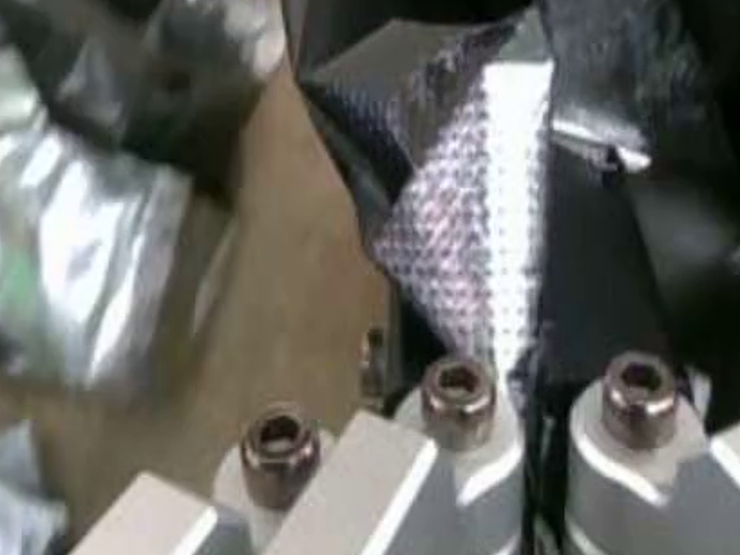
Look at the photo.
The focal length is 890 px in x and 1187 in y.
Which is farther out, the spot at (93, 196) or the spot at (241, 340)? spot at (241, 340)
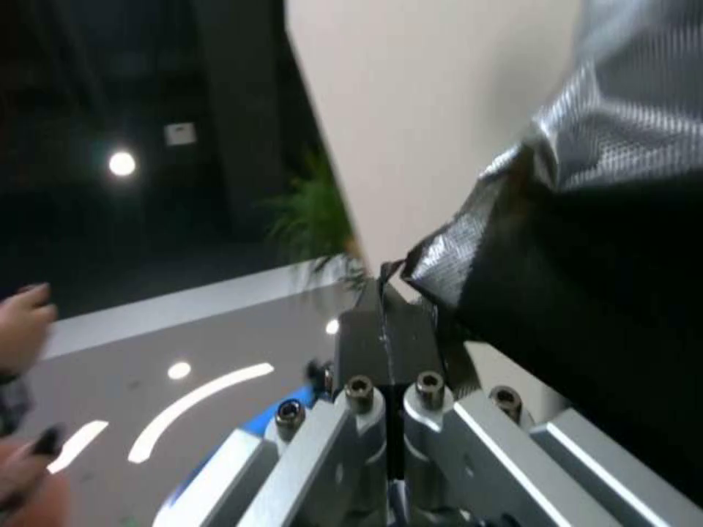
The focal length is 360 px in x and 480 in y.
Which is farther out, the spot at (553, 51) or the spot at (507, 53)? spot at (507, 53)
